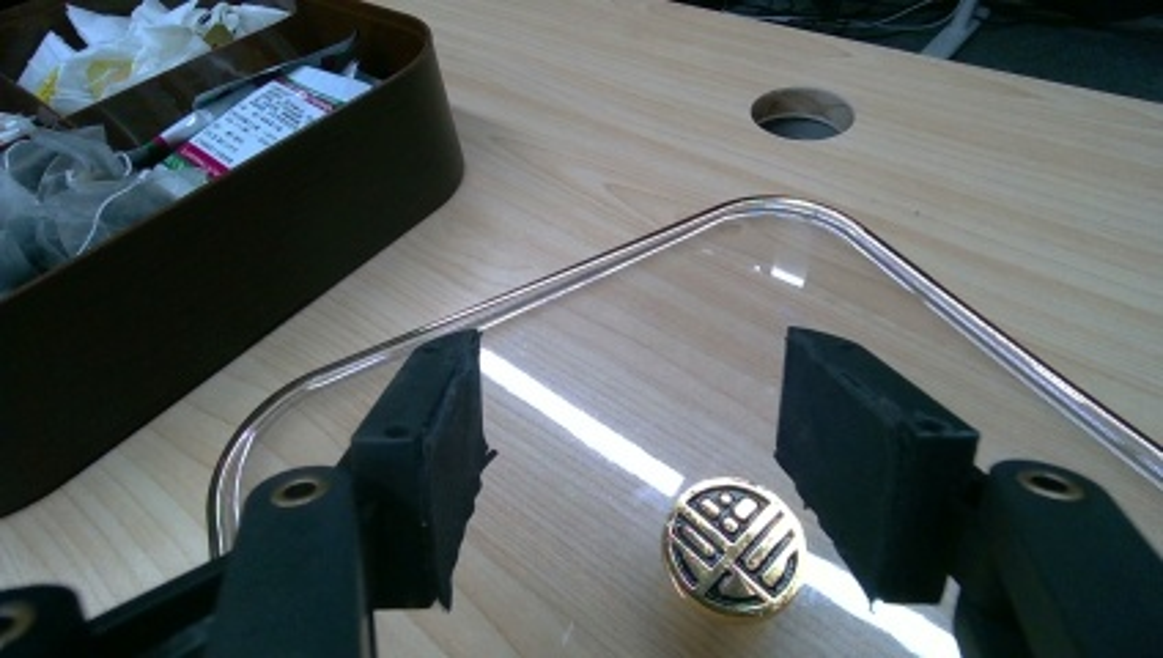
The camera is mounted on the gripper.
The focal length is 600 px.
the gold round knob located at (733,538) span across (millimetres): 32
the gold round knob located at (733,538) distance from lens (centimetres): 14
